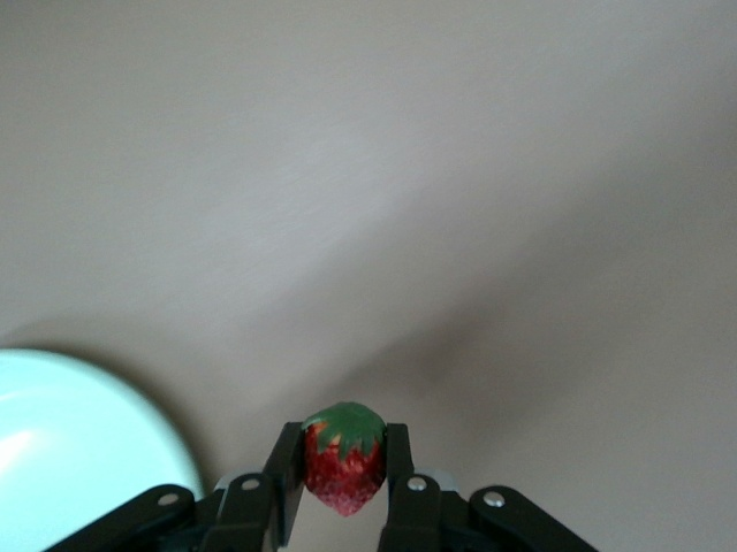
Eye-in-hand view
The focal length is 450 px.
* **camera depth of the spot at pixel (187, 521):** 10.7 cm
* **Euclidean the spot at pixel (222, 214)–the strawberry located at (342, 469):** 17.0 cm
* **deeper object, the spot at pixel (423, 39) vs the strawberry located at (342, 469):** The spot at pixel (423, 39)
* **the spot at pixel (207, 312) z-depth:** 26.1 cm
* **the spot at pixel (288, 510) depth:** 13.1 cm
